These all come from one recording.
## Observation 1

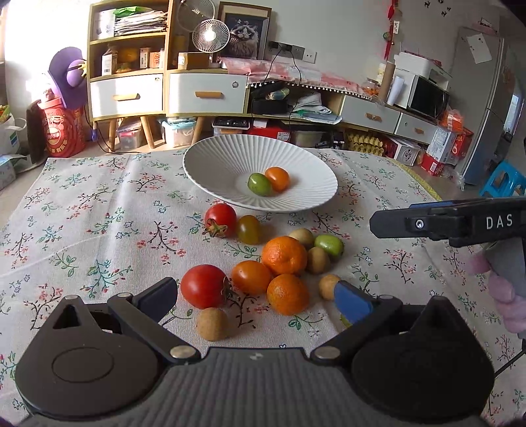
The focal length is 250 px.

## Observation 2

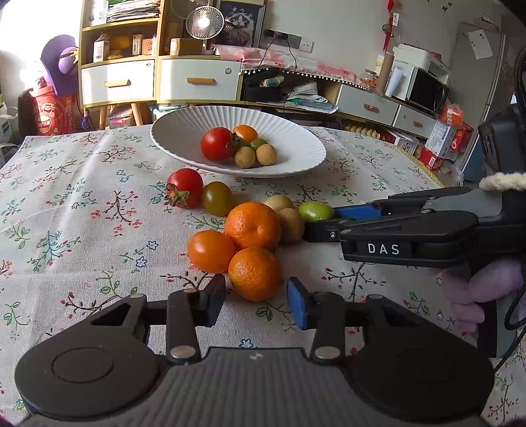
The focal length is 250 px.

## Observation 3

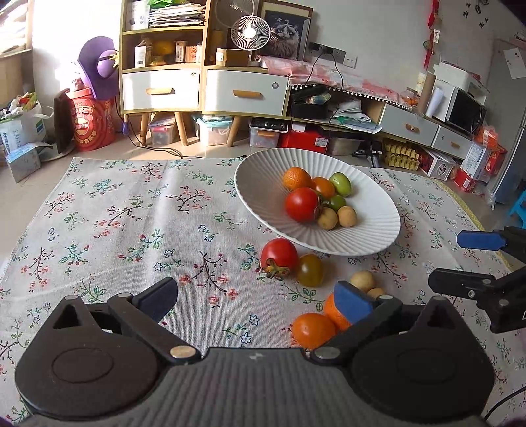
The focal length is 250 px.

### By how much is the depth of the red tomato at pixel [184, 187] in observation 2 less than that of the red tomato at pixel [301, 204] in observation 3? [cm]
5.5 cm

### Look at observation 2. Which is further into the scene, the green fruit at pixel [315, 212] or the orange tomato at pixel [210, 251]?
The green fruit

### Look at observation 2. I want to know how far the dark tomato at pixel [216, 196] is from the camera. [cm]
20.6 cm

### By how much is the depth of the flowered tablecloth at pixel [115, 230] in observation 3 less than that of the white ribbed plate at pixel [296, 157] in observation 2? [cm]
4.2 cm

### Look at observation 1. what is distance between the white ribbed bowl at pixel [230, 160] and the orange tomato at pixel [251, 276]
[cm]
20.9 cm

